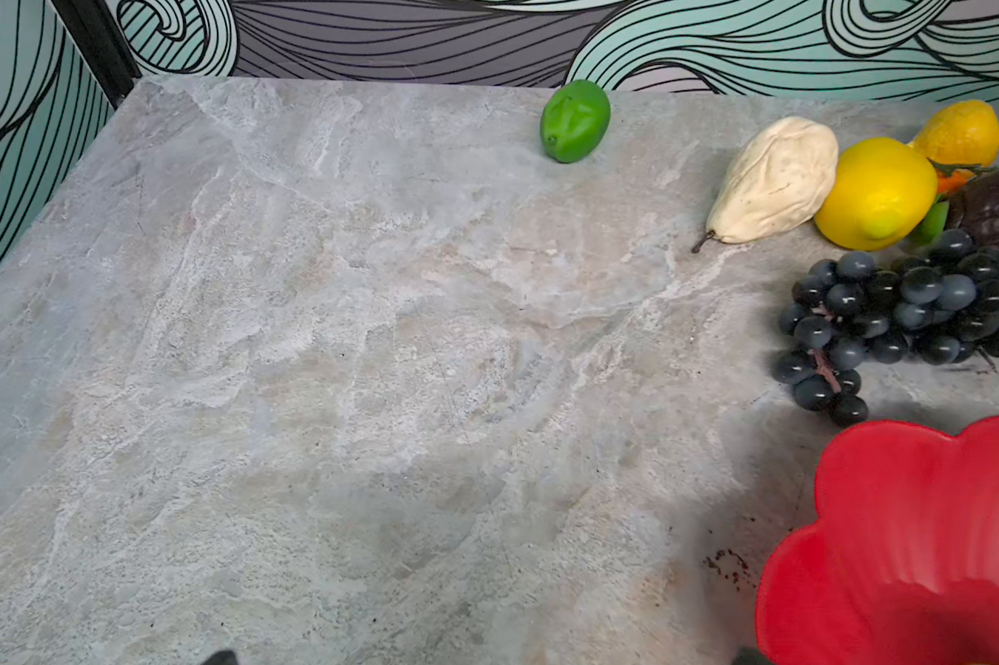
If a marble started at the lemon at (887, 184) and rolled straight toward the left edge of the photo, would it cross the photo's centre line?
yes
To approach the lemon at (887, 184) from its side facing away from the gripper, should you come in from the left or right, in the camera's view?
right
